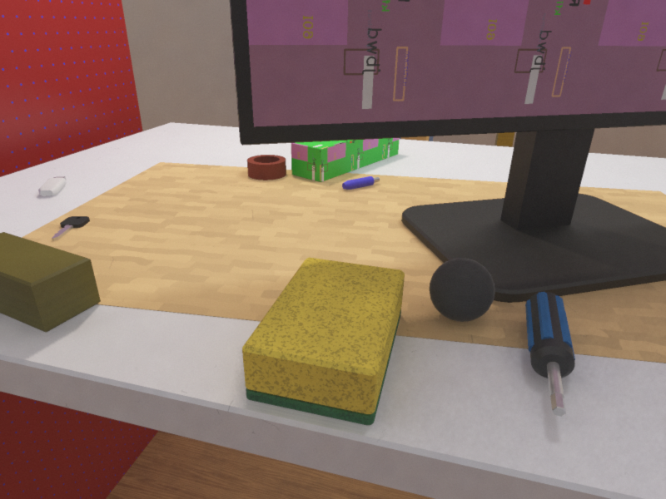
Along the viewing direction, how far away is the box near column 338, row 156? 0.564 meters
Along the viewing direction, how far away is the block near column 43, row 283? 0.271 meters
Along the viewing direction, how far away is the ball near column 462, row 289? 0.274 meters
